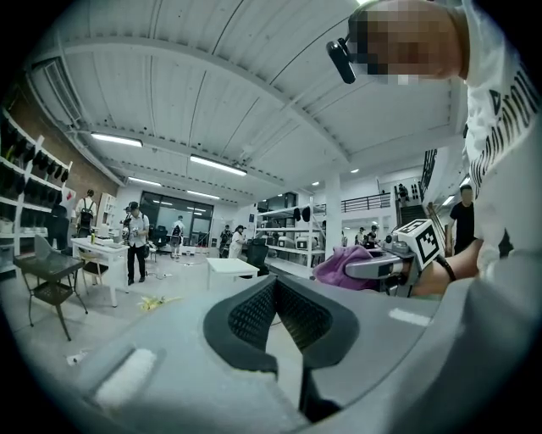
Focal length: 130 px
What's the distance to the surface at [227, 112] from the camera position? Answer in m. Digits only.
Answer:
1.582
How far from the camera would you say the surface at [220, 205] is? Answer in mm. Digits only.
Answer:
5297
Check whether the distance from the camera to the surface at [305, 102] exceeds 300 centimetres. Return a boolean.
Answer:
False
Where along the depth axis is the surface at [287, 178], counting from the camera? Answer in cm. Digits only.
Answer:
367.6
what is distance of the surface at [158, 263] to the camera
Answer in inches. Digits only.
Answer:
123.5
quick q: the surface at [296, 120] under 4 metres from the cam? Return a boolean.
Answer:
True
